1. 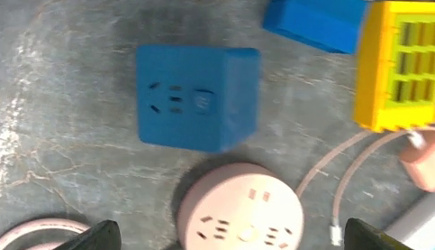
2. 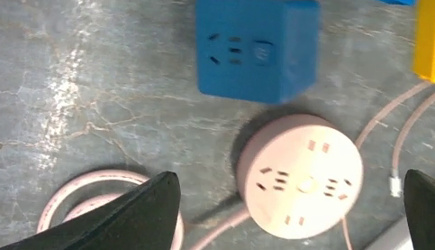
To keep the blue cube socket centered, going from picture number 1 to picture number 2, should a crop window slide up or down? Up
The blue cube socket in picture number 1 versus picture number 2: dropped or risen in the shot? Dropped
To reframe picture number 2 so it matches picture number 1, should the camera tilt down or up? Up
